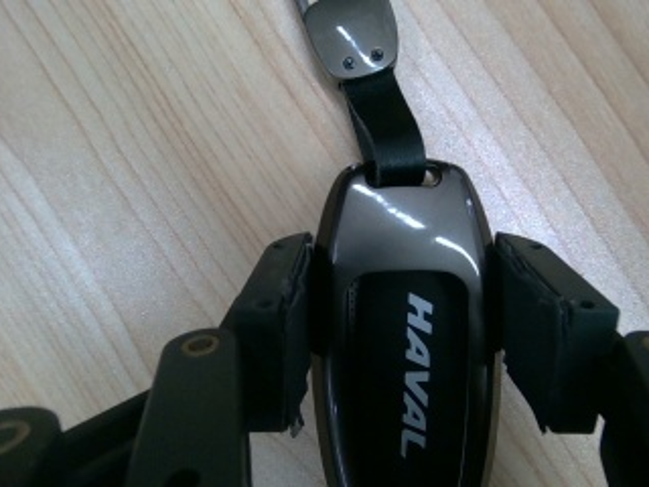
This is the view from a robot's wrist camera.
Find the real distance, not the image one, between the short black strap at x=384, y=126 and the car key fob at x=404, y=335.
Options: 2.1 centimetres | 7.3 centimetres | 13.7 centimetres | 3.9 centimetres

3.9 centimetres

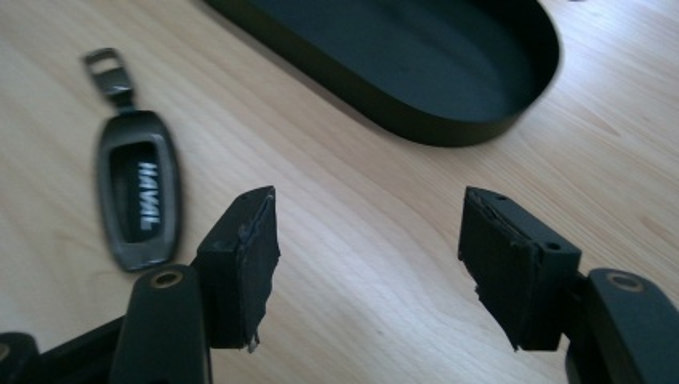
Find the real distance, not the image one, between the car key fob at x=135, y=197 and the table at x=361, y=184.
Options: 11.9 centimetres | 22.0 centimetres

11.9 centimetres

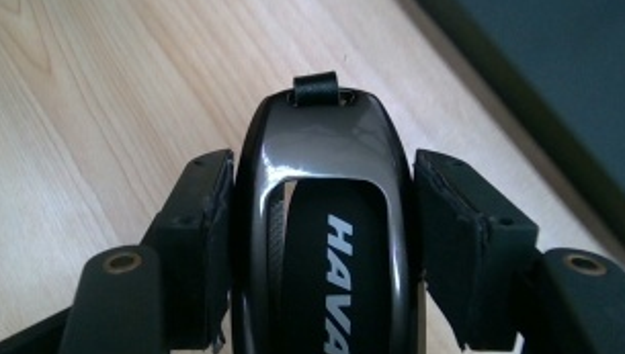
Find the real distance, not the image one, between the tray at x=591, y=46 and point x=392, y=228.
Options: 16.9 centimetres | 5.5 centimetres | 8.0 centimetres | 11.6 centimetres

16.9 centimetres

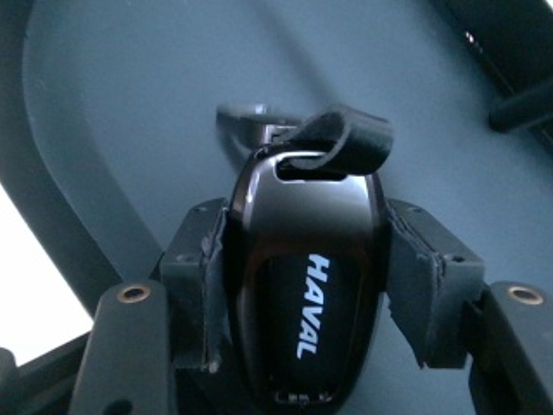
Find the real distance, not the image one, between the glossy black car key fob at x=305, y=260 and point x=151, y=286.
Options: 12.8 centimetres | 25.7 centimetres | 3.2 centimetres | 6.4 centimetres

3.2 centimetres

